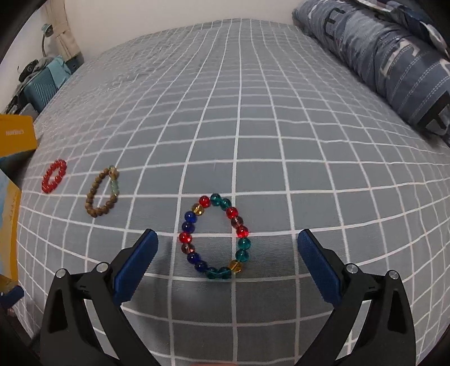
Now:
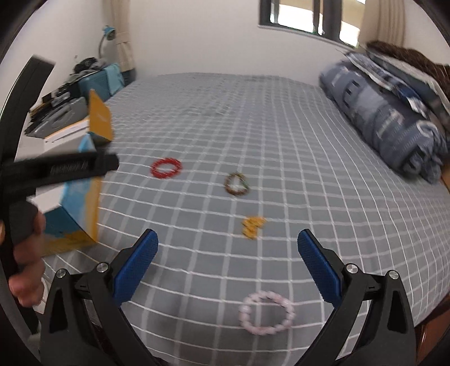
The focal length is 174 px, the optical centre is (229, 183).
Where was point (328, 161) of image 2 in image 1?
[303, 110]
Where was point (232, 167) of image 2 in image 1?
[113, 156]
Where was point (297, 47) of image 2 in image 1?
out of view
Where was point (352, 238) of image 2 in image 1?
hidden
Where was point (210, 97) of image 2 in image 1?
[147, 57]
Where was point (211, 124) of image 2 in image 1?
[127, 90]
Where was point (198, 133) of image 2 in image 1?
[105, 109]
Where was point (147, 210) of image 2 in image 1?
[34, 243]
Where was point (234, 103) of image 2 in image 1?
[172, 56]
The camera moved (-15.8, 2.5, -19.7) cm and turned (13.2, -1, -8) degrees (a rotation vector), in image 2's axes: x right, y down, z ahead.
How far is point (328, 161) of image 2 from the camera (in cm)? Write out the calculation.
Same point in image 1: (303, 110)
Lens distortion: too large to triangulate
Estimated depth ≈ 44.3 cm
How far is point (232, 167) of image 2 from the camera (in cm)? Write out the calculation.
Same point in image 1: (113, 156)
Lens distortion: too large to triangulate
Estimated depth ≈ 40.1 cm
